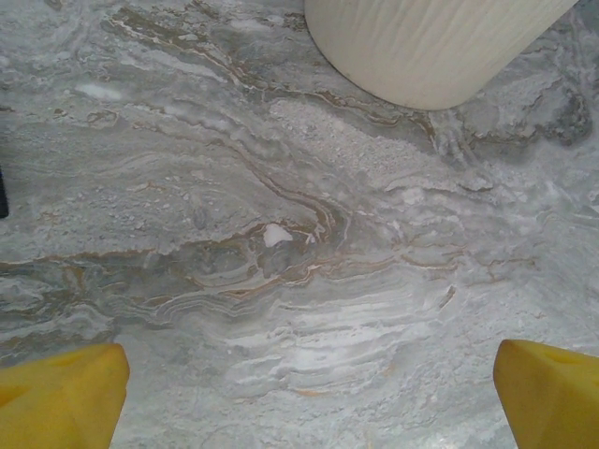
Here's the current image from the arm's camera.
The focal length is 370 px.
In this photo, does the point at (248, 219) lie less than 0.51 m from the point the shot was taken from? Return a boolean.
true
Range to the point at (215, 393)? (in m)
From the lens, the point at (215, 393) is about 0.23 m away.
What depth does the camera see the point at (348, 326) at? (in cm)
The distance from the camera to the point at (348, 326) is 27 cm.
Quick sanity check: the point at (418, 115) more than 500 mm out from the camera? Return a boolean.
false
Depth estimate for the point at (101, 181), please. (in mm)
The camera is separated from the point at (101, 181) by 260 mm.
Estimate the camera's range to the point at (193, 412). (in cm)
From the viewpoint of this photo, the point at (193, 412) is 22 cm away.
